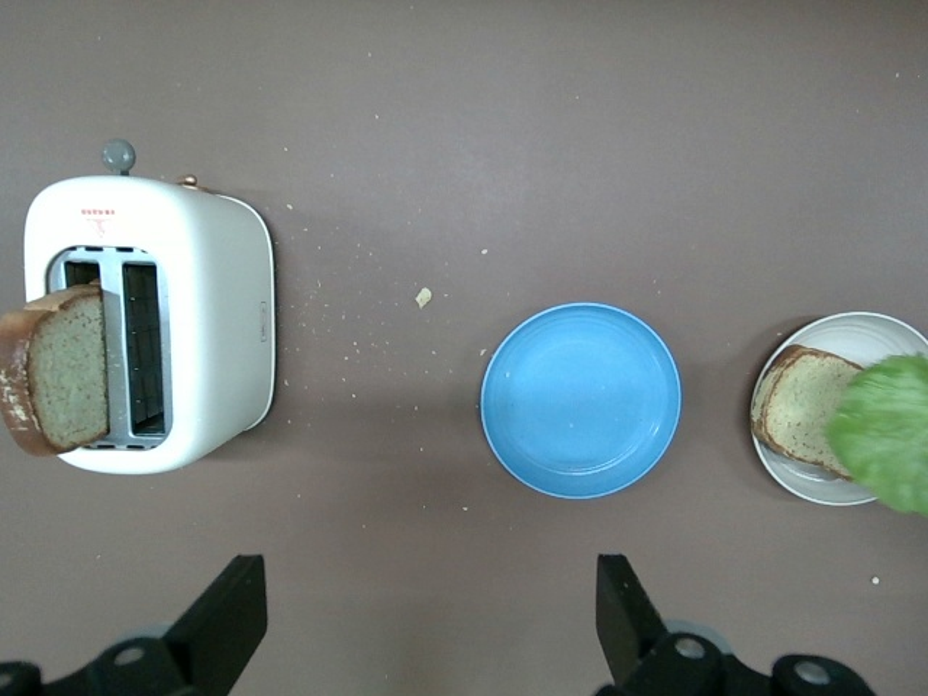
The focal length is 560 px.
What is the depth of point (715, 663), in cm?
10.0
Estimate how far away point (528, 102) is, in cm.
53.6
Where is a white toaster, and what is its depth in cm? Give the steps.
Pixel: (179, 254)
Endpoints: (147, 180), (153, 472)
Apparent size = √((153 − 147)² + (472 − 180)²) = 292 px
Actual size ≈ 21.4 cm
Distance from the camera = focal length × actual size / apparent size = 560 × 21.4 / 292 = 41.0 cm
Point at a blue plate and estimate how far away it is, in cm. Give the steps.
Pixel: (582, 383)
Endpoints: (482, 400), (680, 400)
Apparent size = 680 − 482 = 198 px
Actual size ≈ 19.6 cm
Distance from the camera = focal length × actual size / apparent size = 560 × 19.6 / 198 = 55.4 cm
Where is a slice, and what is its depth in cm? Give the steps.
Pixel: (52, 348)
Endpoints: (48, 294), (57, 453)
Apparent size = √((57 − 48)² + (453 − 294)²) = 159 px
Actual size ≈ 10.5 cm
Distance from the camera = focal length × actual size / apparent size = 560 × 10.5 / 159 = 37.0 cm
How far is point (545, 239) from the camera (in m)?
0.555
